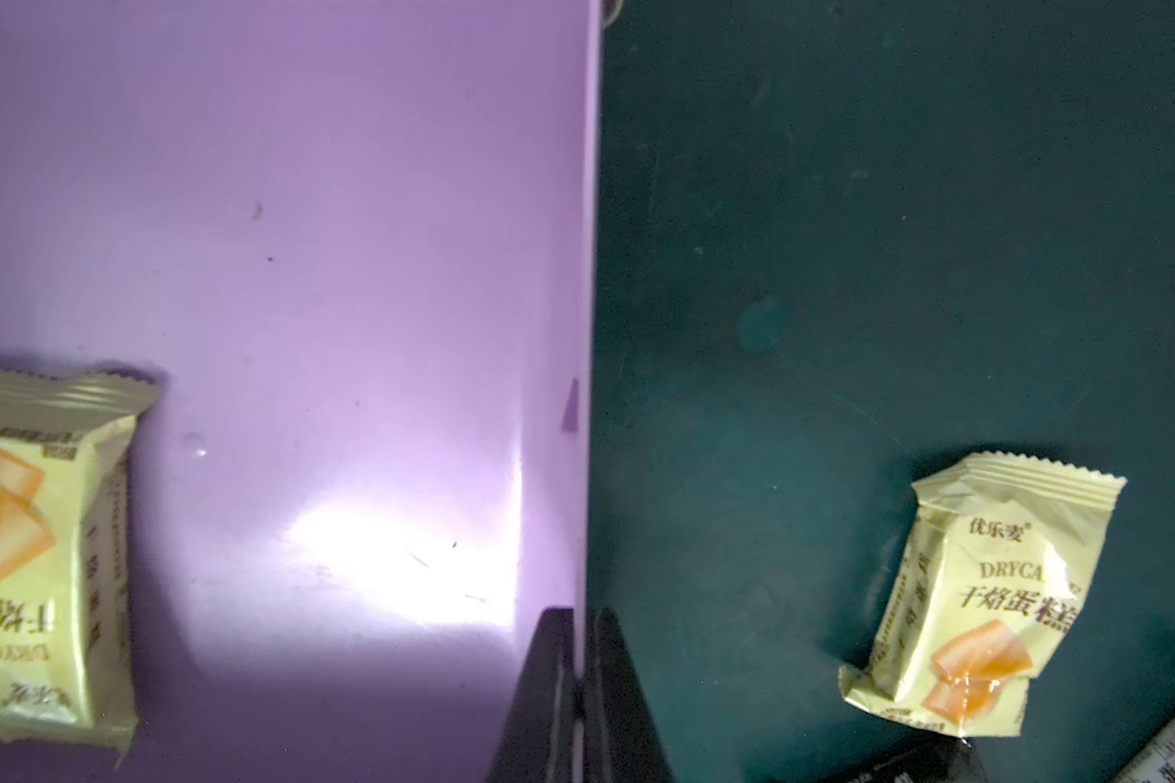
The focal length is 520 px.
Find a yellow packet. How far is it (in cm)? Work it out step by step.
Location: (985, 602)
Edge pixels: (924, 729), (1033, 457)
Apparent size = √((1033 - 924)² + (729 - 457)²) = 293 px
True size ≈ 8.1 cm
Depth = focal length · true size / apparent size = 520 · 8.1 / 293 = 14.4 cm
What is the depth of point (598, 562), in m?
0.159
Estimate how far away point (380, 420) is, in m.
0.131
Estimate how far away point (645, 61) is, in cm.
12.9
